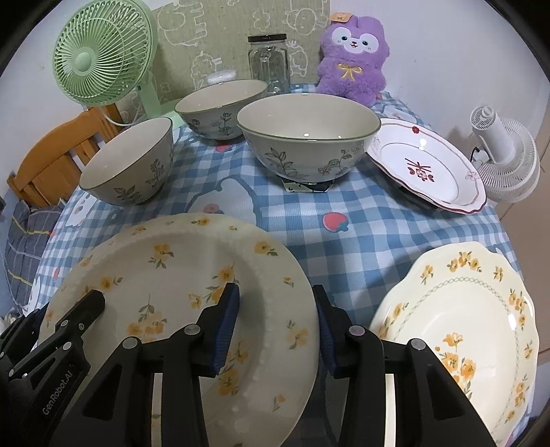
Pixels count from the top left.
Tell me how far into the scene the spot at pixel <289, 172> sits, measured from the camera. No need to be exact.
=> 16 centimetres.
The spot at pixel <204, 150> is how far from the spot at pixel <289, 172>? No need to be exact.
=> It's about 16 centimetres.
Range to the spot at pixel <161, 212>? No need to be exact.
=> 20 centimetres or so.
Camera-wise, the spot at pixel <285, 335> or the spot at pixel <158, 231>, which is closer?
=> Looks like the spot at pixel <285, 335>.
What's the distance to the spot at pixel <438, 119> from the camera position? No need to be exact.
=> I'd say 40 centimetres.
